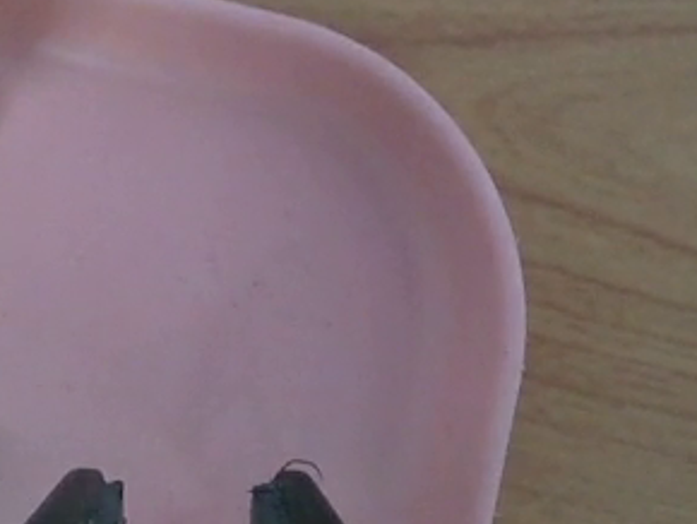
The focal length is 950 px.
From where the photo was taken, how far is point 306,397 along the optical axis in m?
0.117

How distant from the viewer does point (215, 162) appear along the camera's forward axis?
0.115m

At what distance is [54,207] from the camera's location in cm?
11.0

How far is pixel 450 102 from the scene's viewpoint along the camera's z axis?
12.5 centimetres

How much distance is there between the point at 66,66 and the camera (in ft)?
0.361

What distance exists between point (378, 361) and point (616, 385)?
0.032 metres

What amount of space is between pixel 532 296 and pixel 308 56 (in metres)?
0.043

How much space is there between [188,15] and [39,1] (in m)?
0.018

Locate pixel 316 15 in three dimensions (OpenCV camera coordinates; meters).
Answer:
(-0.004, -0.032, 0.122)

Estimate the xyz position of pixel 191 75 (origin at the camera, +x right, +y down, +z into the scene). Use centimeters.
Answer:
(-1.9, -2.3, 11.2)

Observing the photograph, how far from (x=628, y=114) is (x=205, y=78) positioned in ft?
0.186

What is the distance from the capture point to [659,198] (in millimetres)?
131

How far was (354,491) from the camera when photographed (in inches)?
4.64

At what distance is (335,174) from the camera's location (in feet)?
0.385

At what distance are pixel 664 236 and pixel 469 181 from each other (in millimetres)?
34

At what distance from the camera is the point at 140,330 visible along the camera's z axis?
0.369ft

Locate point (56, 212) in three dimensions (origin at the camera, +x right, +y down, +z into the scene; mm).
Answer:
(-35, -6, 110)
